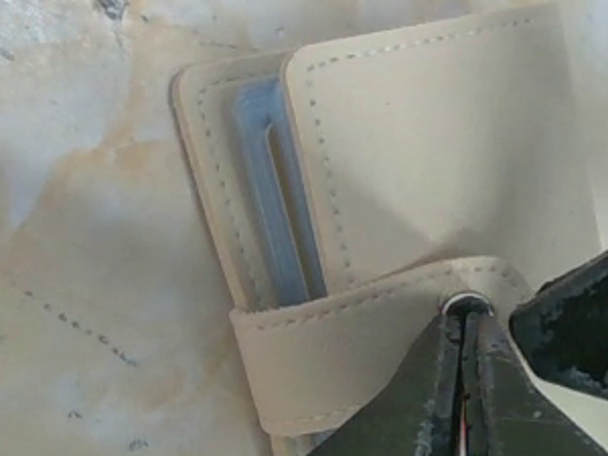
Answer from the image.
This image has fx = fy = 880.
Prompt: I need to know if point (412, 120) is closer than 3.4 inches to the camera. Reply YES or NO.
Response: NO

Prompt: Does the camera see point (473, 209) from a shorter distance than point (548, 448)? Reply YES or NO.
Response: NO

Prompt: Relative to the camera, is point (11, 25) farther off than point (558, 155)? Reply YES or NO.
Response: NO

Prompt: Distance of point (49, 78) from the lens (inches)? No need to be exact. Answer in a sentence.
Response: It's about 6 inches away.

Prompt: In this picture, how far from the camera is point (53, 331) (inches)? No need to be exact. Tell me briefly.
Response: Somewhere near 6 inches.

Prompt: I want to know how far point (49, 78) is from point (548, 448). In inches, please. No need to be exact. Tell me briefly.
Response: ~4 inches

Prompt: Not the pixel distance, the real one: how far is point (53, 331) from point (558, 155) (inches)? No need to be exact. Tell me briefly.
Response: Around 4 inches.

